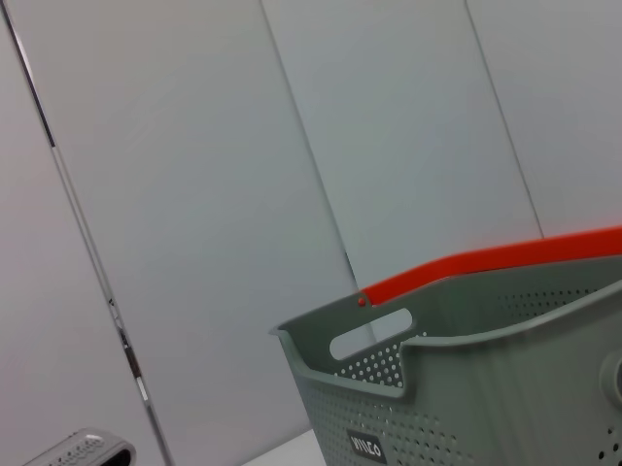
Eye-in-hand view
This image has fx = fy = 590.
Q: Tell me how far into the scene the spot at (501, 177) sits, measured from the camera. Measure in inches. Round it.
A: 25
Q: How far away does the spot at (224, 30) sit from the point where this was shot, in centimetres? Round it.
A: 94
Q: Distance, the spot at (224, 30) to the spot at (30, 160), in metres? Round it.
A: 0.36
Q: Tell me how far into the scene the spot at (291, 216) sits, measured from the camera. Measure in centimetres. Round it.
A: 95
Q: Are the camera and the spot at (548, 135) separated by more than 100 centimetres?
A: No
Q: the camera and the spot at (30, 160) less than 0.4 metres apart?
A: No
